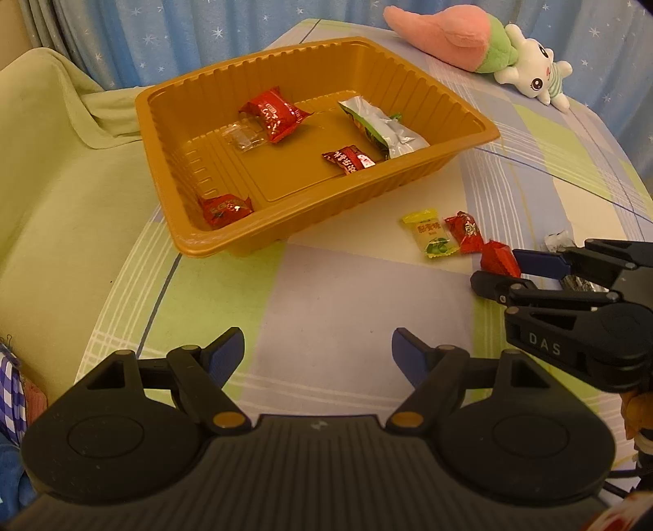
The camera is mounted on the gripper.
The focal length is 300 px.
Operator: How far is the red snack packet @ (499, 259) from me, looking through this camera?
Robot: Roughly 18 centimetres from the viewpoint.
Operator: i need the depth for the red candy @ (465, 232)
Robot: 22 centimetres or so.
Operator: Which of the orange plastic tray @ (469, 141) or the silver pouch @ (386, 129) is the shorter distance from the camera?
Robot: The orange plastic tray is the nearer one.
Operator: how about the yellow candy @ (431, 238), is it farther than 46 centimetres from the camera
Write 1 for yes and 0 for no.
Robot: 0
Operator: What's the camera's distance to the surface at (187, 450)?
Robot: About 5 centimetres from the camera.
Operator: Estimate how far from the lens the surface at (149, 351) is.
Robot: 17 centimetres.
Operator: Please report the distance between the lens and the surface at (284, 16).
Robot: I'd estimate 58 centimetres.
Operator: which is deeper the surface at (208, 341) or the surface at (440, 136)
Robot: The surface at (440, 136) is the farther one.
